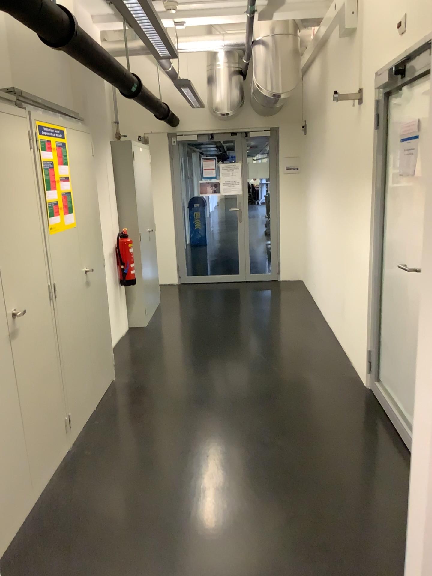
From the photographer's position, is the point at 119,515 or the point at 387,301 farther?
the point at 387,301

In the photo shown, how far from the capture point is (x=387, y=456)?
2.60 m

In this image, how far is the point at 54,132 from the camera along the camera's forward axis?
107 inches

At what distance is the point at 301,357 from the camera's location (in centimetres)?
404

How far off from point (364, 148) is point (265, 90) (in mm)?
1944

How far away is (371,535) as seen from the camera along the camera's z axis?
205cm

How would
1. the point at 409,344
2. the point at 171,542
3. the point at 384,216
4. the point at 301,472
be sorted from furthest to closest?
1. the point at 384,216
2. the point at 409,344
3. the point at 301,472
4. the point at 171,542

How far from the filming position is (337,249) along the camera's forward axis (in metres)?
4.26

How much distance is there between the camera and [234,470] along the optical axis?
100 inches

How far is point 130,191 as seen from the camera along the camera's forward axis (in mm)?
4867

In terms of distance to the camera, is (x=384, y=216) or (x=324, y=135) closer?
(x=384, y=216)

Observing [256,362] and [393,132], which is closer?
[393,132]

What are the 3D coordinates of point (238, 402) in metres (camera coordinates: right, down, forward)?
(0.16, 0.83, 3.30)

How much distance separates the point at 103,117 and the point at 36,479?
9.62 feet

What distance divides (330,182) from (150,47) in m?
2.27

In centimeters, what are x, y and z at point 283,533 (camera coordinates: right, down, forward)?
(30, 110, 209)

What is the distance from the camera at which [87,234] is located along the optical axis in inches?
131

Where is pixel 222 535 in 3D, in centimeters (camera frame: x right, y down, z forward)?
(3, 110, 209)

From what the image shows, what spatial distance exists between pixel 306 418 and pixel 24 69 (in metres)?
2.96

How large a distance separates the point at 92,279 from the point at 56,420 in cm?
111

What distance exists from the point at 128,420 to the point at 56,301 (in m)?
0.96

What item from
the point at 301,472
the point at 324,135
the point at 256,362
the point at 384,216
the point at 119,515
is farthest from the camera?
the point at 324,135

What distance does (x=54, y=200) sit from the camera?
2699 millimetres
